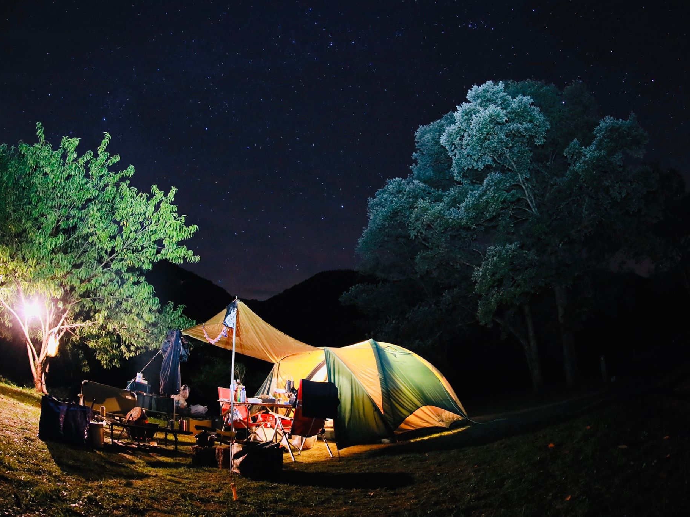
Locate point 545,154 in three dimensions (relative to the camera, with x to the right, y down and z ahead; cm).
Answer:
(672, -349, 1666)

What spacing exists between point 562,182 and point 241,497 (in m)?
12.5

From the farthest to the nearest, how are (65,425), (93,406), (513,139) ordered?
1. (513,139)
2. (93,406)
3. (65,425)

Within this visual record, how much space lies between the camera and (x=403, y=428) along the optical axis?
9910mm

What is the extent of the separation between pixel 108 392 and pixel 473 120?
11403 mm

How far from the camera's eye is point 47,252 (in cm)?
1001

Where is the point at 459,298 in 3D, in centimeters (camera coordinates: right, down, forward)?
(393, 140, 1703)

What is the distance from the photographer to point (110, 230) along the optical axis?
36.4 ft

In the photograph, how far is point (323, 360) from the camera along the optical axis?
1204 cm

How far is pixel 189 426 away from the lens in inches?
397

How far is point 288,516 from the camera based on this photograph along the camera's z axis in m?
4.78

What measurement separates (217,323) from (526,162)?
32.2 ft

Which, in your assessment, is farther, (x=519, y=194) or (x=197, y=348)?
(x=197, y=348)

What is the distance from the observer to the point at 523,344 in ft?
61.8

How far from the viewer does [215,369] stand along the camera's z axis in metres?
17.6

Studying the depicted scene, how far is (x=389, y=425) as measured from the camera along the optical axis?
30.7ft

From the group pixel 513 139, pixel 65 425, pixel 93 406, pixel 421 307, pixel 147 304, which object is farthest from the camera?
pixel 421 307

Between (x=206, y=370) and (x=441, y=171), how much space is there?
11.3 m

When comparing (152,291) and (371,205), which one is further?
(371,205)

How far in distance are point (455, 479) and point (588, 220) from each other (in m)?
11.3

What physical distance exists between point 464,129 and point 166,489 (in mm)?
12151

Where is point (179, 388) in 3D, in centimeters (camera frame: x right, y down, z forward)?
(-387, 304, 1136)

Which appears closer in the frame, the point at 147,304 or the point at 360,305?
the point at 147,304
